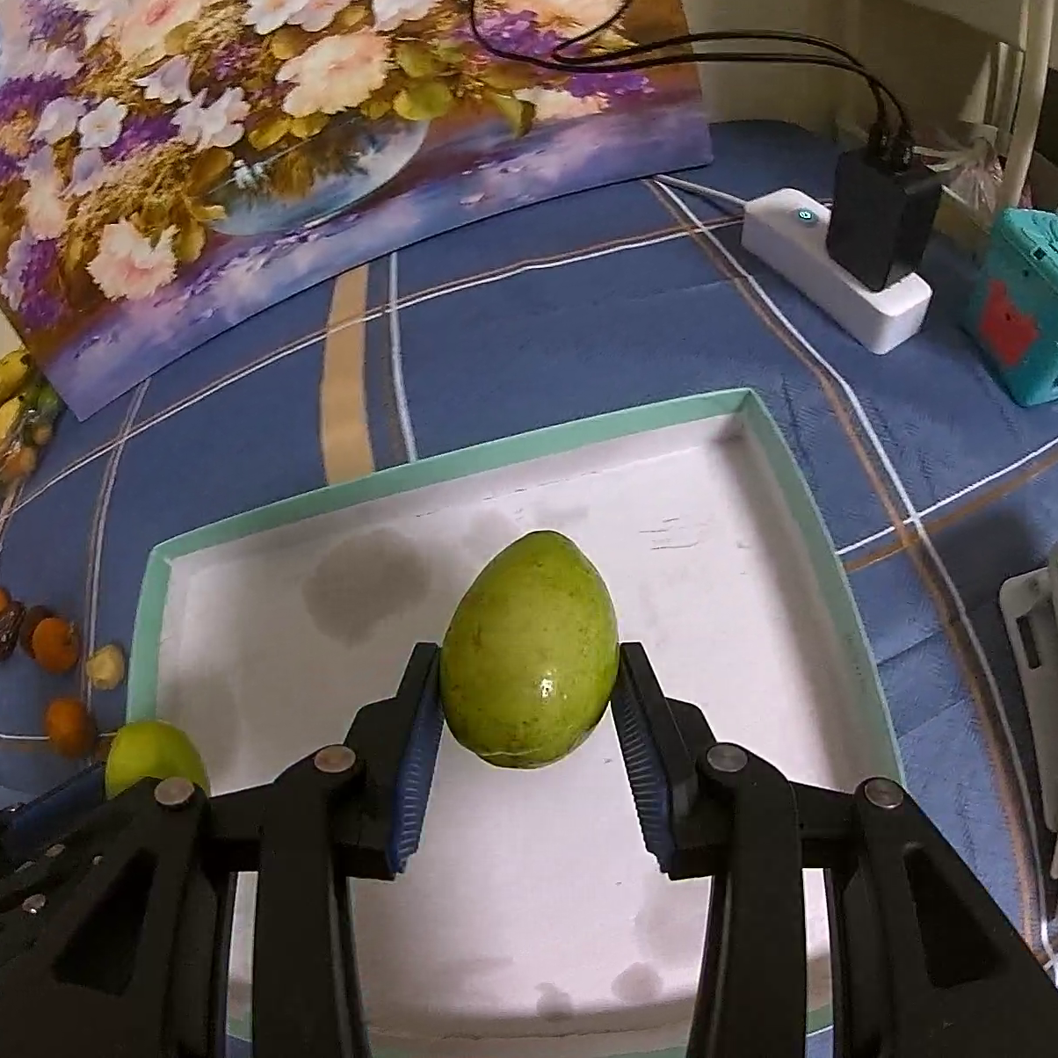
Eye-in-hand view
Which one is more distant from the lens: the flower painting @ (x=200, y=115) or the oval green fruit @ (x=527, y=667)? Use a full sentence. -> Checking the flower painting @ (x=200, y=115) against the oval green fruit @ (x=527, y=667), the farther from the camera turns out to be the flower painting.
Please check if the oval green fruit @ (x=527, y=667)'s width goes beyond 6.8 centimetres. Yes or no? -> no
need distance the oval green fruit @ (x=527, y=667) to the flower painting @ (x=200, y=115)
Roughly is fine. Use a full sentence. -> The real-world distance between the oval green fruit @ (x=527, y=667) and the flower painting @ (x=200, y=115) is approximately 39 centimetres.
